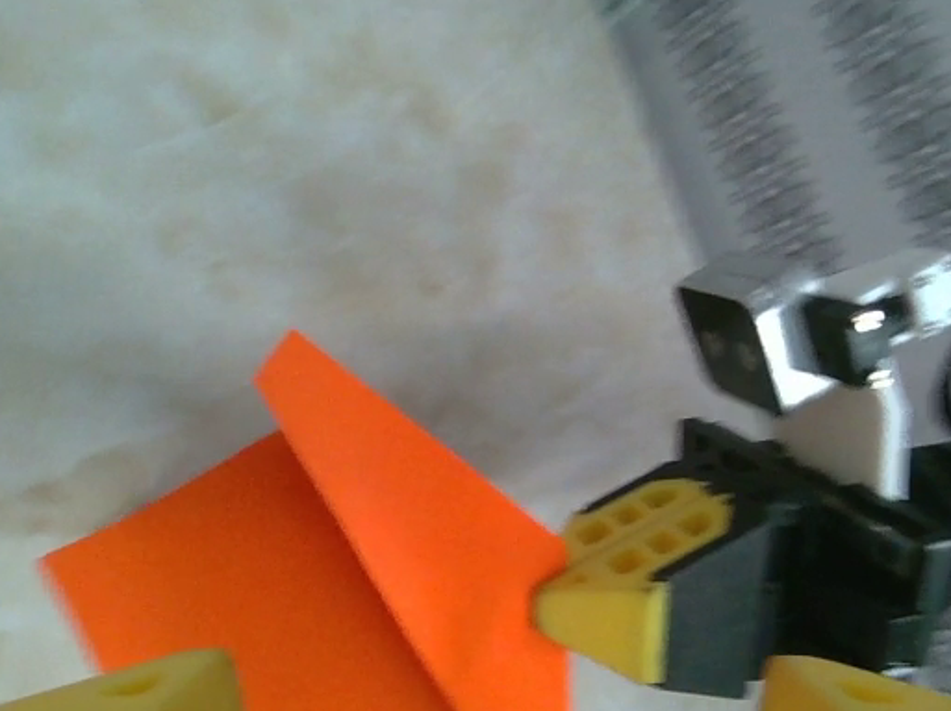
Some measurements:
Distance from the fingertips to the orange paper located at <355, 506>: 108 mm.
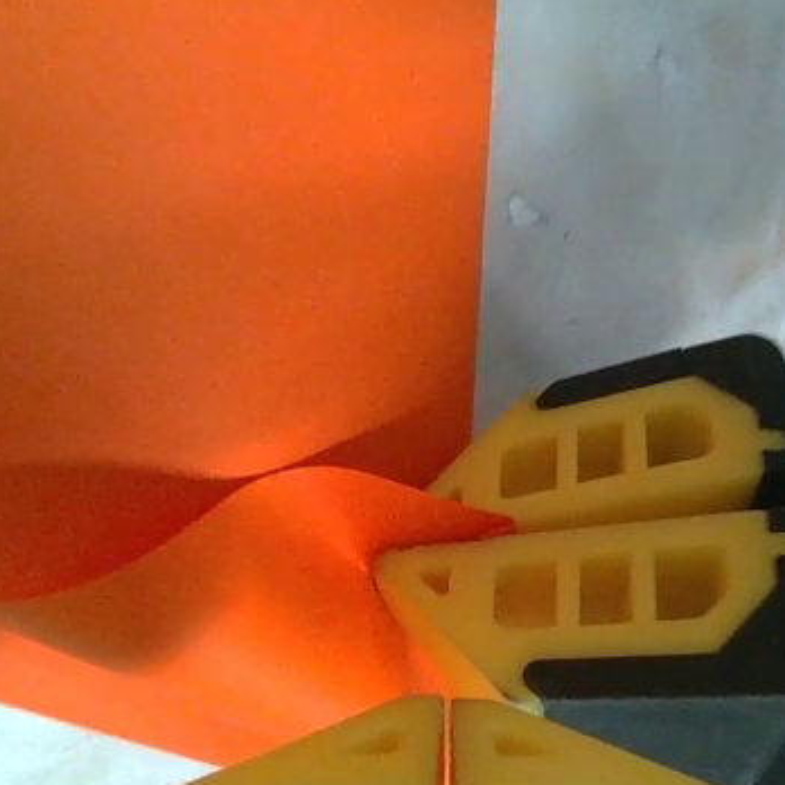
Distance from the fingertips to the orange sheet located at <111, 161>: 74 mm.
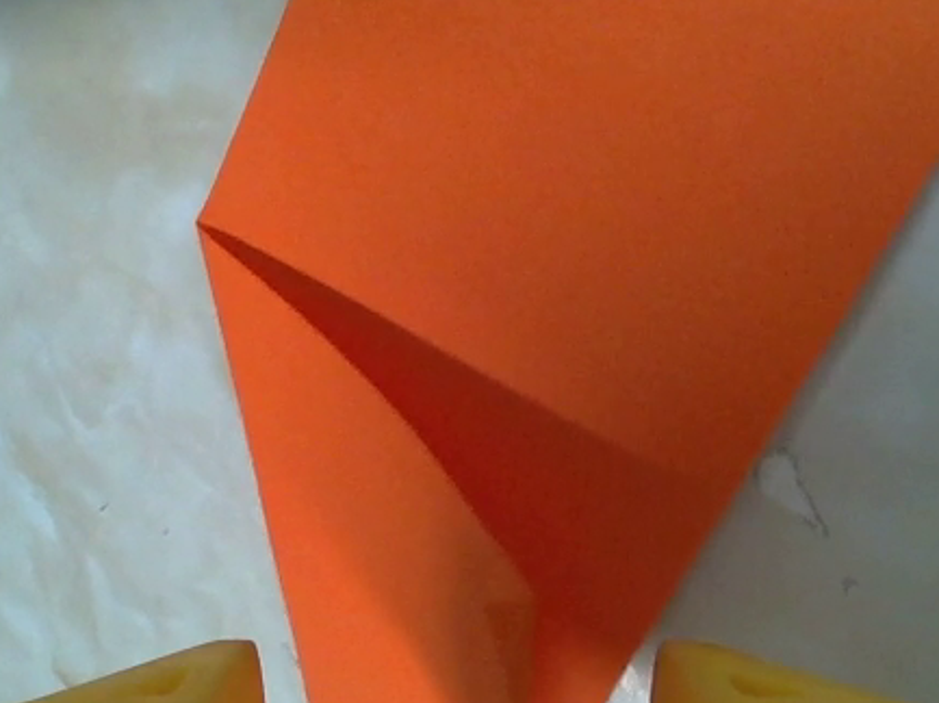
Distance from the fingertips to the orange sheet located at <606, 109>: 76 mm.
